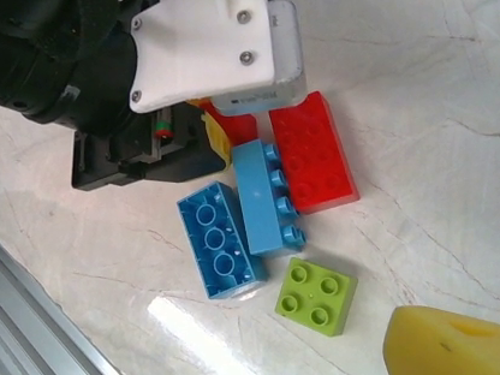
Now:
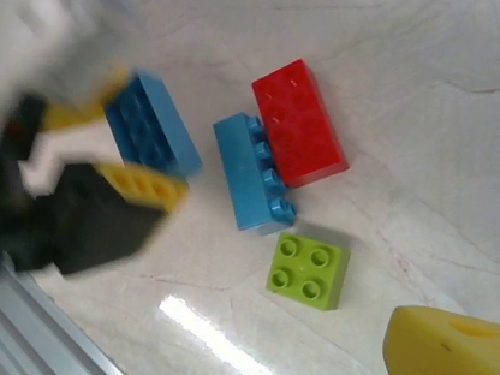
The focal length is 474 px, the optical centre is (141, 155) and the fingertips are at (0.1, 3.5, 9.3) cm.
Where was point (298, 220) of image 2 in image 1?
[308, 246]
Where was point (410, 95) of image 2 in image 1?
[422, 133]
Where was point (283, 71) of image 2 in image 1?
[300, 102]
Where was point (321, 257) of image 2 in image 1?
[330, 285]
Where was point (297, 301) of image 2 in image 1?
[305, 325]
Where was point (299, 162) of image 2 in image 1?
[312, 191]
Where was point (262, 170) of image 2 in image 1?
[276, 197]
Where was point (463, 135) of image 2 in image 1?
[471, 175]
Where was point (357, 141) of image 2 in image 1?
[369, 173]
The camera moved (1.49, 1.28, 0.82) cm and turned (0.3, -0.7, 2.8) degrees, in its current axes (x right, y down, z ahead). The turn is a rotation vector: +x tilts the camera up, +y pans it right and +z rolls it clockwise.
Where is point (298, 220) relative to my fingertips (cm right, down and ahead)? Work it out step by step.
In image 1: (308, 246)
Lens distortion: small
Without the rotation = (308, 246) rotated by (-0.3, 0.7, -2.8) degrees = (319, 241)
Shift in x = 319 - 298 = 21 px
Pixels from centre = 319 - 141 = 178 px
Depth = (focal length * move right - pixels from centre * move ahead) / shift = (474 * 1.49 - 178 * 0.82) / 21 = (706.26 - 145.96) / 21 = 560.3 / 21 = 26.7 cm
Right of the camera = (x - centre x) * depth / focal length = (298 - 141) * 26.7 / 474 = 8.8 cm
Down from the camera = (y - centre y) * depth / focal length = (220 - 155) * 26.7 / 474 = 3.7 cm
Offset = (right, down, depth) - fingertips = (8.8, 3.7, 26.7) - (0.1, 3.5, 9.3) = (8.7, 0.2, 17.4) cm
Between the fingers? no
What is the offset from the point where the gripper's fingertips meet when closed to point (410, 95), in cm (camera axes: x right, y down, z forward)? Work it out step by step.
In image 1: (422, 133)
Lens distortion: small
Without the rotation = (422, 133) rotated by (-0.3, 0.7, -2.8) degrees = (428, 121)
Shift in y = 121 - 95 = 26 px
Pixels from centre = 121 - 155 = -34 px
Depth = (focal length * move down - pixels from centre * move ahead) / shift = (474 * 1.28 - (-34) * 0.82) / 26 = (606.72 - (-27.88)) / 26 = 634.6 / 26 = 24.4 cm
Right of the camera ≈ 14.0 cm
Down from the camera ≈ -3.1 cm
Offset = (right, down, depth) - fingertips = (14.0, -3.1, 24.4) - (0.1, 3.5, 9.3) = (13.9, -6.6, 15.1) cm
Between the fingers? no
